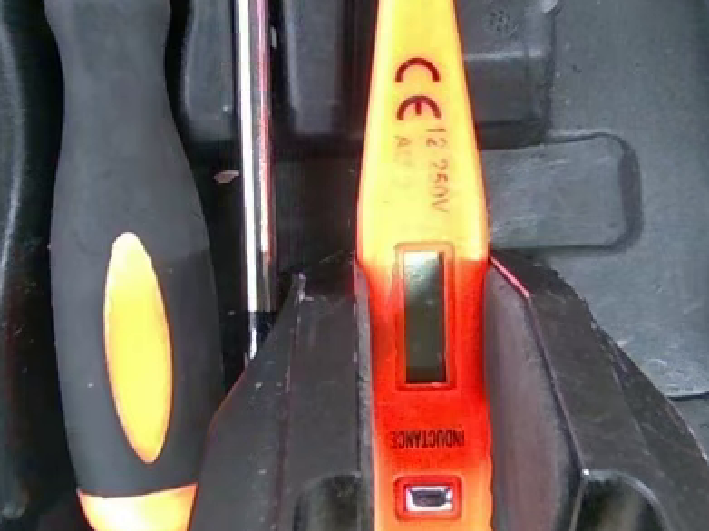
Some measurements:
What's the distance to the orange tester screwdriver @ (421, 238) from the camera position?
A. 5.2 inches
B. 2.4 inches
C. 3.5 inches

C

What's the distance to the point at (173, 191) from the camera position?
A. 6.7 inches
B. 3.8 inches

B

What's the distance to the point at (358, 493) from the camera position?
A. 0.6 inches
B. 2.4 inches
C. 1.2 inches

B

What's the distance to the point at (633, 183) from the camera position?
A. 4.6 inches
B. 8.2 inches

A

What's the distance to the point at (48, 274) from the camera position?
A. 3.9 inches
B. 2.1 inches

A

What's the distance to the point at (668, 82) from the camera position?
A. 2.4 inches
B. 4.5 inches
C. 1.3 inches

B

